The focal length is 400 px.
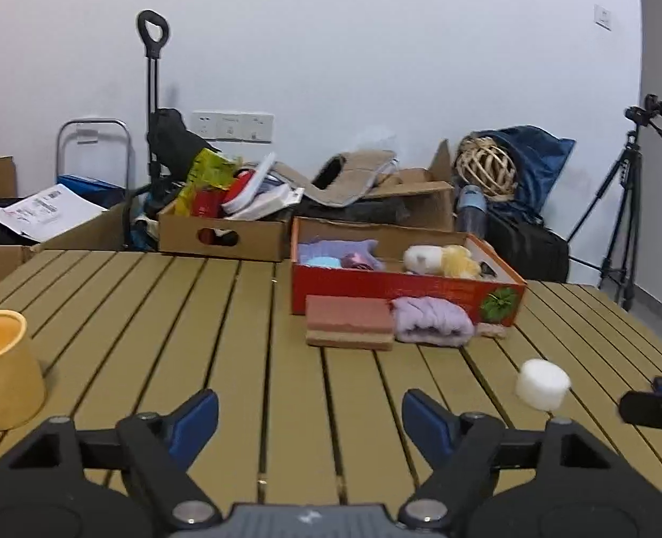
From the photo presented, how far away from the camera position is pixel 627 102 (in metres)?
1.165

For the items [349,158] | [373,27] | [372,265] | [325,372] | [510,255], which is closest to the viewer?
[325,372]

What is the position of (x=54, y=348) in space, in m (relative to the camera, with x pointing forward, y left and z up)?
(0.370, 0.316, -0.086)

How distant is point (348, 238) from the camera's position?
2.310 ft

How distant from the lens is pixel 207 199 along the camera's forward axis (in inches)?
25.36

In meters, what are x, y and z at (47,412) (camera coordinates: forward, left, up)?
(0.281, 0.260, -0.128)

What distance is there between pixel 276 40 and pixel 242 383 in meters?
1.080

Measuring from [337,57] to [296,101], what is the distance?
192 mm

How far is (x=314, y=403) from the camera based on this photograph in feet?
1.172

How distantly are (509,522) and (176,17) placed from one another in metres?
1.378

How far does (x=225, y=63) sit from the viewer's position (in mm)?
1089

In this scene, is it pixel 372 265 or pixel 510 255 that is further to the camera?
pixel 510 255

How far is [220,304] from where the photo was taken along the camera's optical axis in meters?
0.519

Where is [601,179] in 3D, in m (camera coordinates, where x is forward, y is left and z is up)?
(1.277, -1.062, 0.368)

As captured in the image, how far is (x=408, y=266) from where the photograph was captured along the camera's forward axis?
2.196ft

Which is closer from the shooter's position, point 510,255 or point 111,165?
point 510,255

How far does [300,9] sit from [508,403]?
1.186 m

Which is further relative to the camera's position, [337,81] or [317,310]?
[337,81]

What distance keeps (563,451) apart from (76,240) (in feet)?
3.019

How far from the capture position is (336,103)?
45.63 inches

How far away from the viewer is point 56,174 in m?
1.117

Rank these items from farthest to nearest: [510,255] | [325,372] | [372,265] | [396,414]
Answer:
1. [510,255]
2. [372,265]
3. [325,372]
4. [396,414]

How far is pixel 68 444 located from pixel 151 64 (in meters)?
1.038
